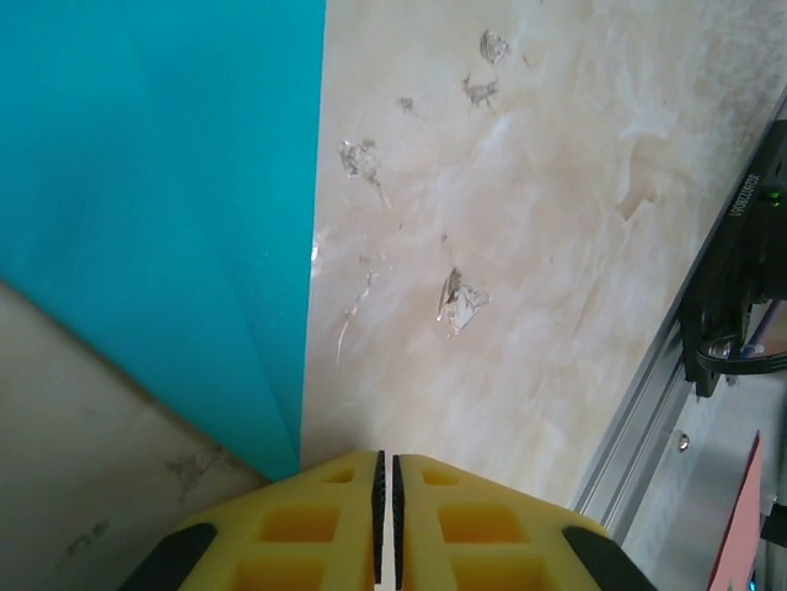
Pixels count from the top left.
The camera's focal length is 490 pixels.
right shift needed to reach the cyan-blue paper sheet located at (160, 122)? no
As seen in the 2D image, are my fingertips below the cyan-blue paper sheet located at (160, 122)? yes
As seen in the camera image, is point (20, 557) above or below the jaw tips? below
